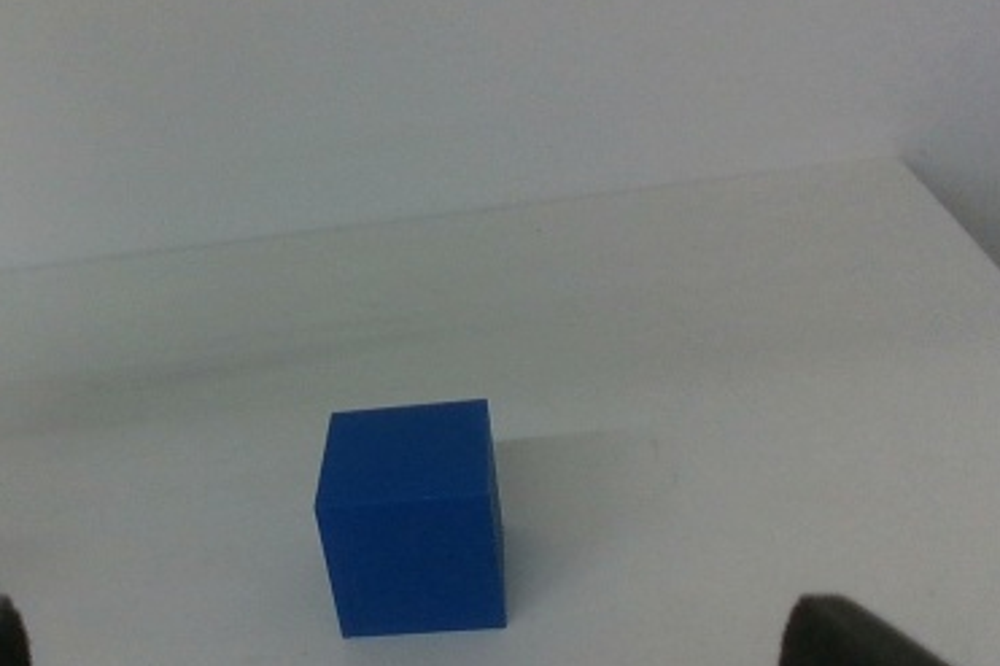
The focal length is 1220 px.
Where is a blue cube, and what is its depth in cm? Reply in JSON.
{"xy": [413, 519], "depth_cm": 33.4}
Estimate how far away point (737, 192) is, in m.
0.61
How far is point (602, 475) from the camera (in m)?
0.42
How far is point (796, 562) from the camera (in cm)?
37.1
